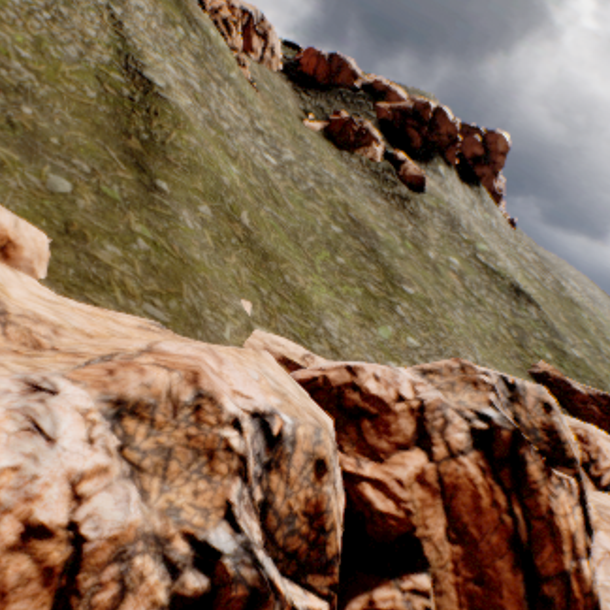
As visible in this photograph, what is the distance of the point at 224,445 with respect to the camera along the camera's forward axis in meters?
13.2

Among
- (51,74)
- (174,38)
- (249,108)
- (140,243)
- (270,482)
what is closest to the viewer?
(270,482)

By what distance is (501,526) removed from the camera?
2298cm

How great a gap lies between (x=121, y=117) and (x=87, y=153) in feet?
18.6

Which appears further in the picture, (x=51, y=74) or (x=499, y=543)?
(x=51, y=74)

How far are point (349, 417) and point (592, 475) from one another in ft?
74.1

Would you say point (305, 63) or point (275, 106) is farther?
point (305, 63)

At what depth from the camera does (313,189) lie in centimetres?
5074

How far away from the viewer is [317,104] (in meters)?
70.8

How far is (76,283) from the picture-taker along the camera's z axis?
2328 centimetres

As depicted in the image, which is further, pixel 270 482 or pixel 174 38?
pixel 174 38

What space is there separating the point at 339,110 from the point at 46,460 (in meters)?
65.8

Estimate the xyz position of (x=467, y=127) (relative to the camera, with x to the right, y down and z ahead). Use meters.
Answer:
(20.25, -22.24, 81.59)

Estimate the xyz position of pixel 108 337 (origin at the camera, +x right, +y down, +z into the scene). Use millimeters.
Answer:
(-5877, 1006, 17369)

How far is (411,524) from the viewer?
20.9 m

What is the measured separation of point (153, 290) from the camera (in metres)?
25.8

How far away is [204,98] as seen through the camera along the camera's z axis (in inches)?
1807

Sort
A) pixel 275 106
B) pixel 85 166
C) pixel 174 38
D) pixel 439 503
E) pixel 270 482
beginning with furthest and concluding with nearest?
pixel 275 106 → pixel 174 38 → pixel 85 166 → pixel 439 503 → pixel 270 482

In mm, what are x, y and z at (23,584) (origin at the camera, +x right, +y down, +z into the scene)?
(-4596, 4560, 9056)

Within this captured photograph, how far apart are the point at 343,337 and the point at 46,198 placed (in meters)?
17.1

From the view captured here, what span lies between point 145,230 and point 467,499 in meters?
18.4

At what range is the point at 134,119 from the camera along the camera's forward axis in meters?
35.6

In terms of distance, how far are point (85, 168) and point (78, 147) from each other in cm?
159
